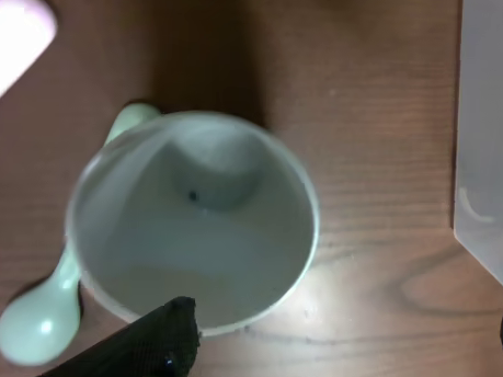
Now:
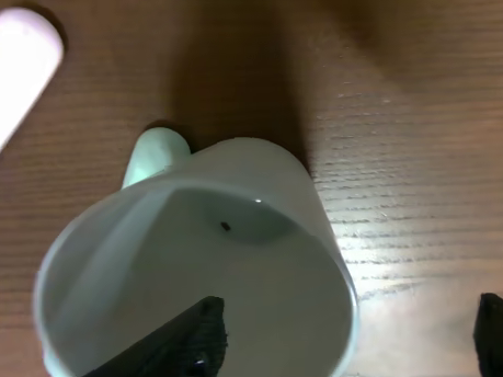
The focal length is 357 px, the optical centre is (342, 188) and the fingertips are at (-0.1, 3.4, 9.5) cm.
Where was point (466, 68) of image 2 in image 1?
[392, 70]
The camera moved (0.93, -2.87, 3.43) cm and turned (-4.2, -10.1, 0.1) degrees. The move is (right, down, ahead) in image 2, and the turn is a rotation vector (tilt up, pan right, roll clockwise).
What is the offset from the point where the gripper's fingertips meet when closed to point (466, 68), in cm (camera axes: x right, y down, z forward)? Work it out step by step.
Same point in image 1: (392, 70)
Lens distortion: small
Corrected for the turn = (392, 70) rotated by (4.2, 10.1, -0.1) degrees = (461, 34)
Shift in y = 34 - 68 = -34 px
Pixels from centre = 34 - 188 = -154 px
Depth = (focal length · move down - pixels from centre · move ahead) / shift = (357 · (-2.87) - (-154) · 3.43) / (-34) = (-1024.59 - (-528.22)) / (-34) = -496.37 / (-34) = 14.6 cm
Right of the camera = (x - centre x) · depth / focal length = (466 - 342) · 14.6 / 357 = 5.1 cm
Down from the camera = (y - centre y) · depth / focal length = (68 - 188) · 14.6 / 357 = -4.9 cm
Offset = (right, down, depth) - fingertips = (5.1, -4.9, 14.6) - (-0.1, 3.4, 9.5) = (5.2, -8.3, 5.1) cm
Between the fingers? no
